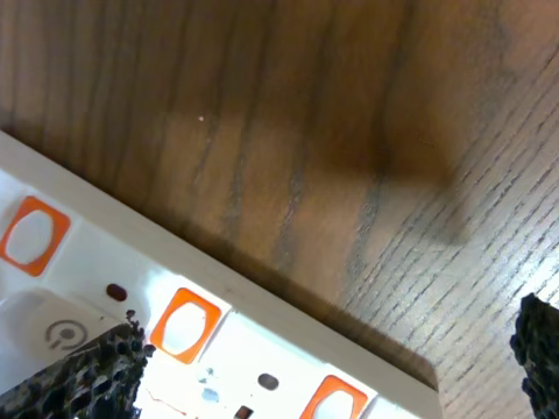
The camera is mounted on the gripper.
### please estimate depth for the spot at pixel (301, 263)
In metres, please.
0.131 metres.

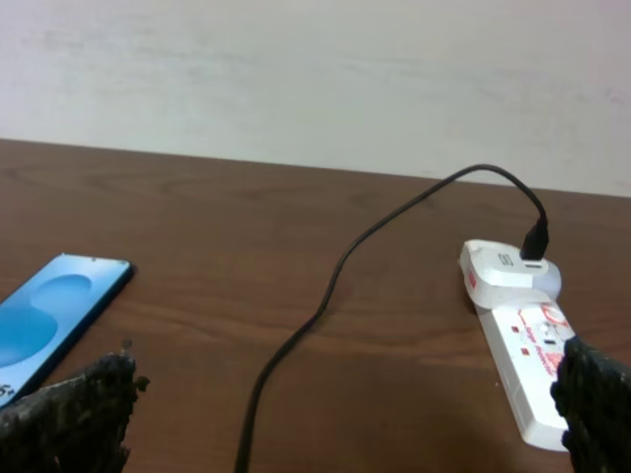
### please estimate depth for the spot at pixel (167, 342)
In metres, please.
0.323 metres.

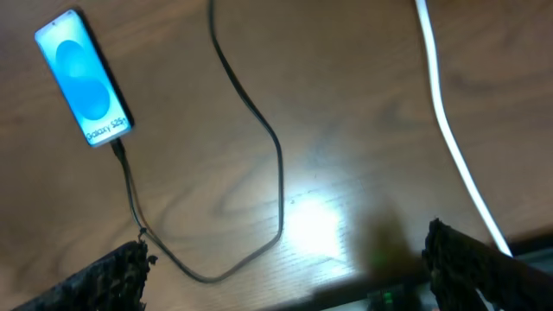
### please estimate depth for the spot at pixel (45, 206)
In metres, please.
0.417 metres.

